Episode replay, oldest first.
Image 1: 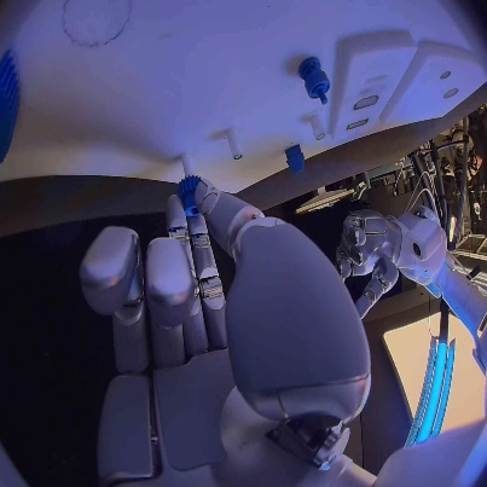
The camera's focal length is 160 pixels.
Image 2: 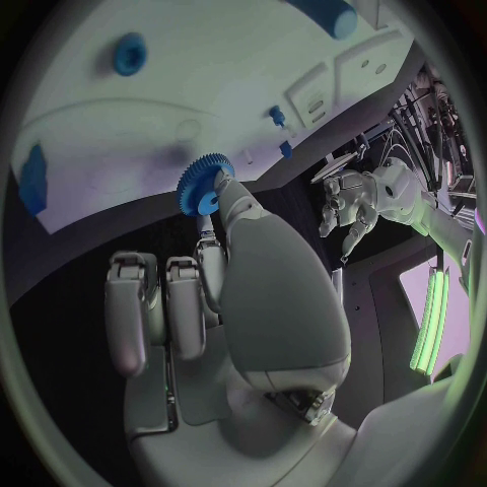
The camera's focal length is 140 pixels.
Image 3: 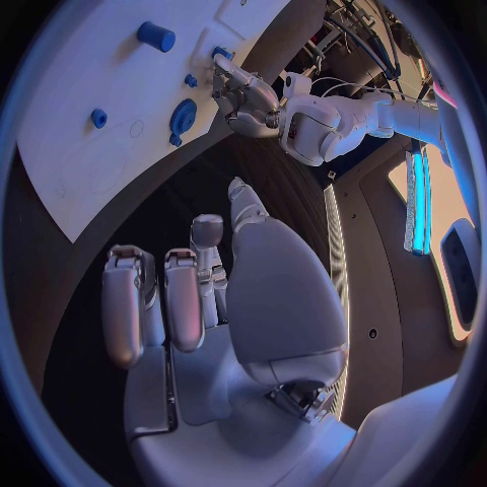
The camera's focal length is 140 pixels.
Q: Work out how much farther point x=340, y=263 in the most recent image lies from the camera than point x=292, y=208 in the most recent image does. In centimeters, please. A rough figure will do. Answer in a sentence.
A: The difference in camera distance, point x=340, y=263 in the most recent image minus point x=292, y=208 in the most recent image, is 21 cm.
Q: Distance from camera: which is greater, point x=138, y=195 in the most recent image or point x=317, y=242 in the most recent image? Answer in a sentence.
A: Comparing how far point x=138, y=195 in the most recent image and point x=317, y=242 in the most recent image are from the camera, the farther is point x=317, y=242 in the most recent image.
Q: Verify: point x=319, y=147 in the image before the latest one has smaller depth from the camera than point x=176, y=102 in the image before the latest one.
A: no
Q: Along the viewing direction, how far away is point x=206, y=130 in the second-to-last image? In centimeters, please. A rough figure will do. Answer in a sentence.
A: Relative to the camera, point x=206, y=130 in the second-to-last image sits at a depth of 11 cm.
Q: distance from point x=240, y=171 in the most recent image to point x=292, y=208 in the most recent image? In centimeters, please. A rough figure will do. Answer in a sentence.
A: The distance separating point x=240, y=171 in the most recent image and point x=292, y=208 in the most recent image is roughly 63 cm.
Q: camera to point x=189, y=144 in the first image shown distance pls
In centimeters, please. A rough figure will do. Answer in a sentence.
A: The z-distance from the camera to point x=189, y=144 in the first image shown is 11 cm.
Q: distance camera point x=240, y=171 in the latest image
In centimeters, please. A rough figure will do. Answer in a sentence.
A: Seen from the camera, point x=240, y=171 in the latest image lies at a depth of 91 cm.
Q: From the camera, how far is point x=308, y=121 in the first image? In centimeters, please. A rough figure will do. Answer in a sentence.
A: Along the camera's viewing axis, point x=308, y=121 in the first image is 13 cm out.
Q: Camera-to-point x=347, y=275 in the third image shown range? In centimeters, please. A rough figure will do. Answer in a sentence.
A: The depth of point x=347, y=275 in the third image shown is 132 cm.
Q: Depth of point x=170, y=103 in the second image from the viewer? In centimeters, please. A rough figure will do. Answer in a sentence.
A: The z-distance from the camera to point x=170, y=103 in the second image is 7 cm.
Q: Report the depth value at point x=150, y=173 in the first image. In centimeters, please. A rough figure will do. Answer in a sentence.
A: Looking through the camera, point x=150, y=173 in the first image is about 12 cm away.
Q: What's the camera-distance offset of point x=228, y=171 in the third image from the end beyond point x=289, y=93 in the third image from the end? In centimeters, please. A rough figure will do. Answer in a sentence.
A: Relative to point x=289, y=93 in the third image from the end, point x=228, y=171 in the third image from the end is further back by 9 cm.
